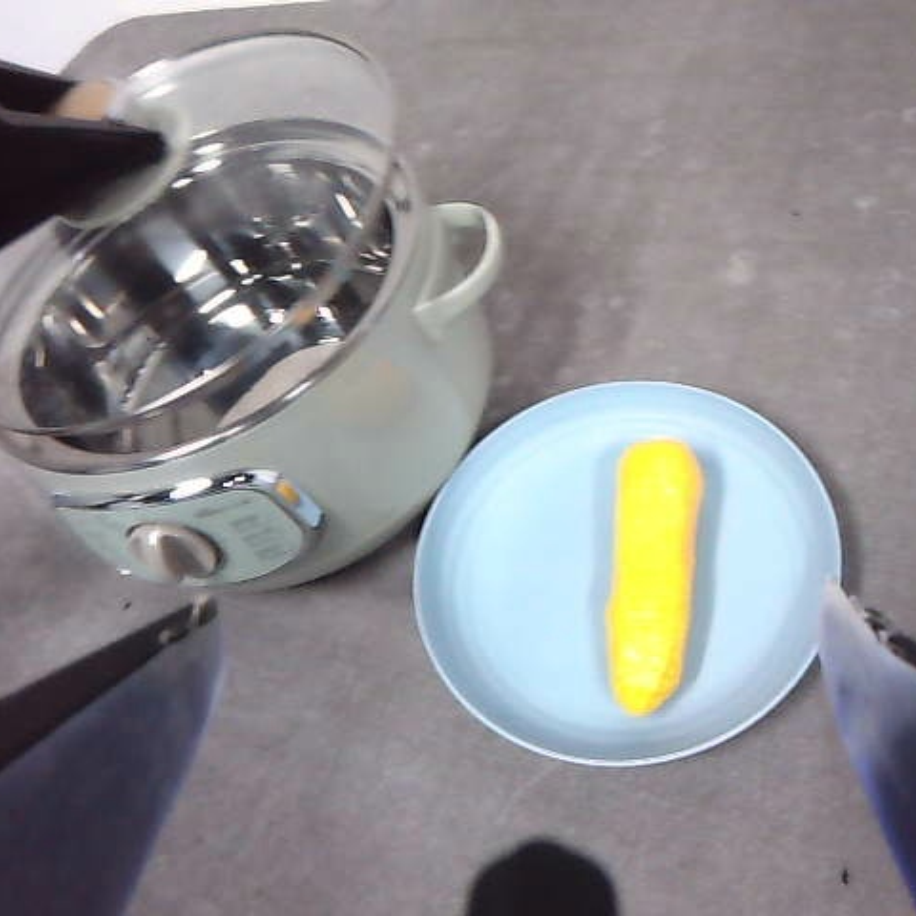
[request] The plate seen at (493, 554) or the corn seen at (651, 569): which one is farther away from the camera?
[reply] The plate.
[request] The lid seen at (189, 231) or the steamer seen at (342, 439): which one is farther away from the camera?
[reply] The lid.
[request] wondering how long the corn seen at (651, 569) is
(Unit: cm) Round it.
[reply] 13cm.
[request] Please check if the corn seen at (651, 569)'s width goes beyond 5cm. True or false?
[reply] False.
